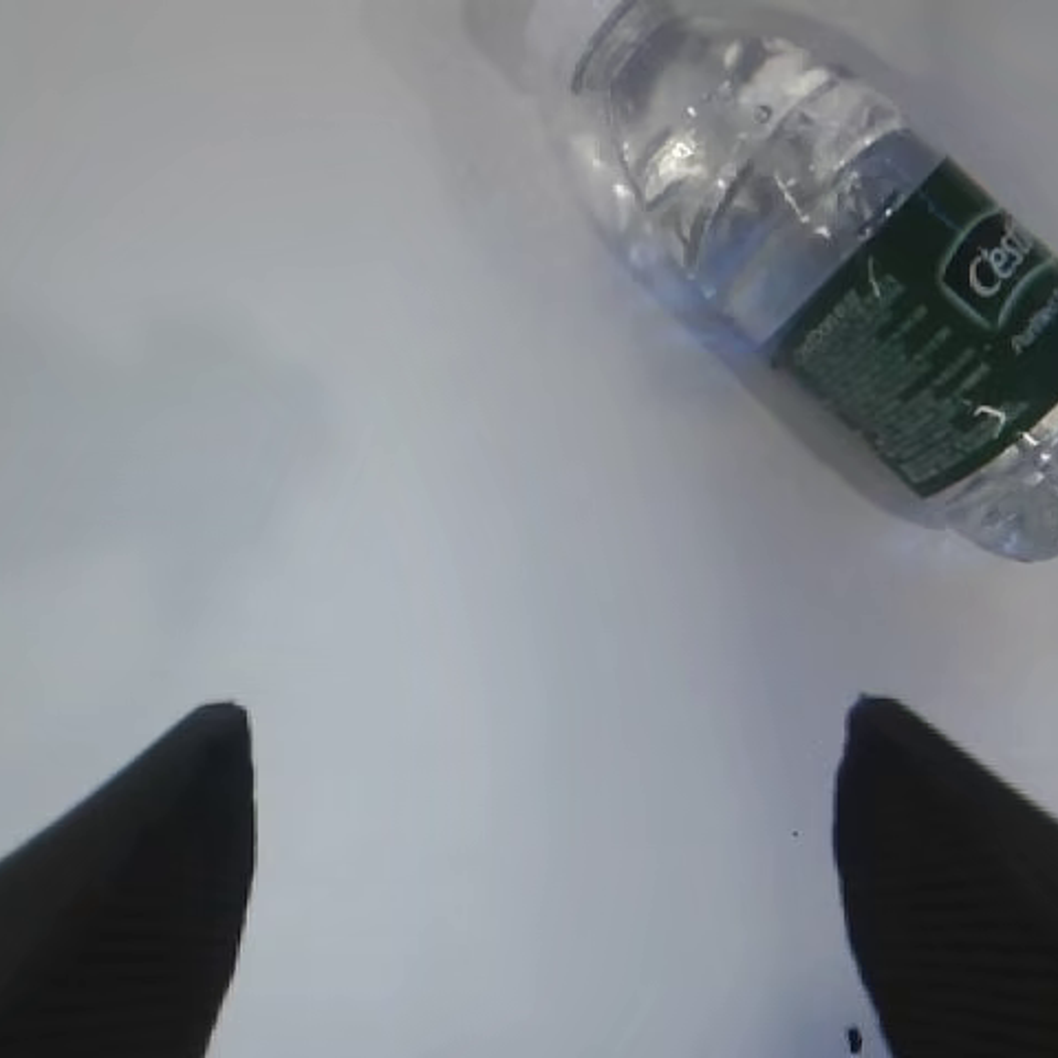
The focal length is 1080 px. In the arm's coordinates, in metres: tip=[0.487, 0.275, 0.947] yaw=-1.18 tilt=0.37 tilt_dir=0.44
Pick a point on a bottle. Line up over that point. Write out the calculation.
Bottle: at (876, 274)
Going straight down, the gripper lands at: (544, 615)
Gap right in the image ≈ 0.070 m
Gap up in the image ≈ 0.079 m
Image right, in the arm's axes = (cos(yaw), sin(yaw)) = (cos(-1.18), sin(-1.18)) = (0.381, -0.925)
Image up, in the arm's axes = (-sin(yaw), cos(yaw)) = (0.925, 0.381)
Move = gap right × image right + gap up × image up = 0.070 × (0.381, -0.925) + 0.079 × (0.925, 0.381) = (0.100, -0.035) m
Goal = tip + move = (0.487, 0.275) + (0.100, -0.035) = (0.587, 0.240) m
Distance to move = √(0.100² + (-0.035)²) = 0.106 m
Lined up already (within 0.02 m)? 0.106 ≥ 0.02, so no
